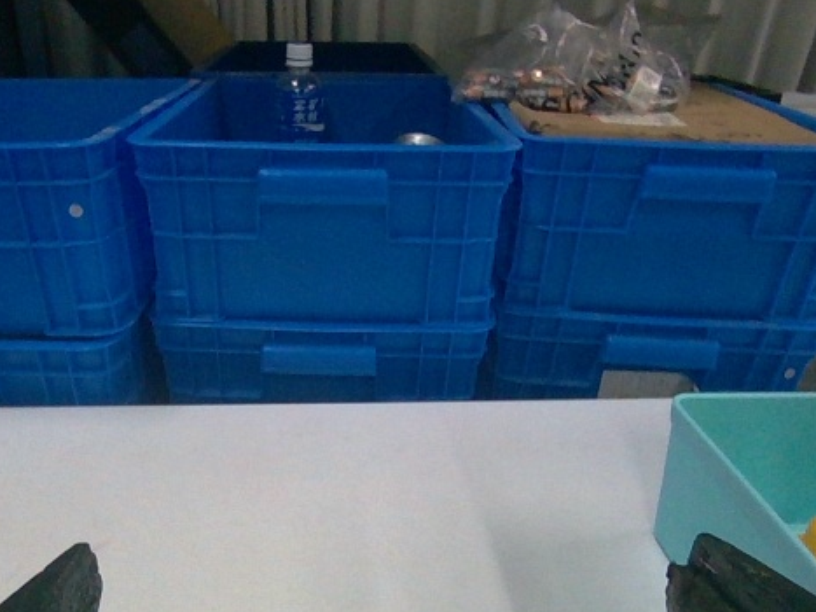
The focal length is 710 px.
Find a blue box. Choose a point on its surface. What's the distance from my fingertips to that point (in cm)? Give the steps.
Where the fingertips would meet: at (394, 553), depth ≈ 10.0 cm
Blue box: at (357, 226), depth ≈ 58.9 cm
Ahead = object depth − fingertip depth = 58.9 − 10.0 = 48.9 cm
Right of the fingertips ≈ 1.1 cm
Down from the fingertips ≈ -16.2 cm
Straight-line distance = √(ahead² + right² + down²) = √(48.9² + 1.1² + (-16.2)²) = 51.5 cm
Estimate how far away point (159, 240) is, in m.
0.60
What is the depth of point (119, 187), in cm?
56.9
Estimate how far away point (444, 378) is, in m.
0.66
